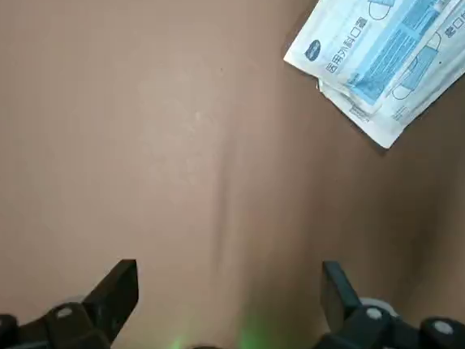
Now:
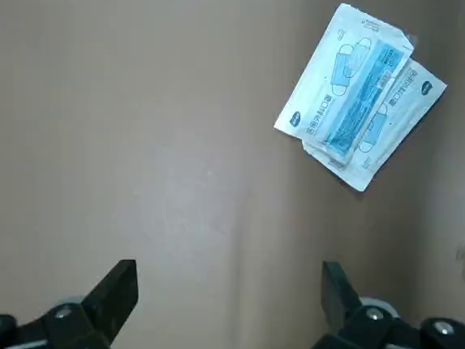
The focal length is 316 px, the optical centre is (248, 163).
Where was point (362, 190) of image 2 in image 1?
[387, 146]
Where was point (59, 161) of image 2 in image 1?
[8, 94]
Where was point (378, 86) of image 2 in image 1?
[436, 7]
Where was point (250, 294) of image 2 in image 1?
[245, 249]
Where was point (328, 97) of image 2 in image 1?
[361, 22]
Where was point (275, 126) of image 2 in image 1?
[285, 58]
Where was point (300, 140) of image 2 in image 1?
[317, 78]
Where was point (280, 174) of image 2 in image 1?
[287, 122]
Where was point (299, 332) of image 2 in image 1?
[296, 287]
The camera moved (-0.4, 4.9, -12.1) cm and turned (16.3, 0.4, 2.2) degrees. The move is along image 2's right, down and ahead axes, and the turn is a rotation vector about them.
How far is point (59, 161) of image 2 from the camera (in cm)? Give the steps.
In image 1: (8, 94)
Lens distortion: small
With the camera's turn undone = (8, 94) rotated by (-16.3, -0.4, -2.2) degrees = (8, 194)
Parallax in x = 8 - 59 = -51 px
Pixels from centre = 8 - 248 = -240 px
Depth = (focal length * move right - pixels from centre * move ahead) / parallax = (316 * (-0.4) - (-240) * (-12.1)) / (-51) = (-126.4 - 2904) / (-51) = -3030.4 / (-51) = 59.4 cm
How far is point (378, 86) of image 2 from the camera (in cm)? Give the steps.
In image 1: (436, 7)
Lens distortion: small
With the camera's turn undone = (436, 7) rotated by (-16.3, -0.4, -2.2) degrees = (412, 102)
Parallax in x = 412 - 378 = 34 px
Pixels from centre = 412 - 248 = 164 px
Depth = (focal length * move right - pixels from centre * move ahead) / parallax = (316 * (-0.4) - 164 * (-12.1)) / 34 = (-126.4 - (-1984.4)) / 34 = 1858 / 34 = 54.6 cm
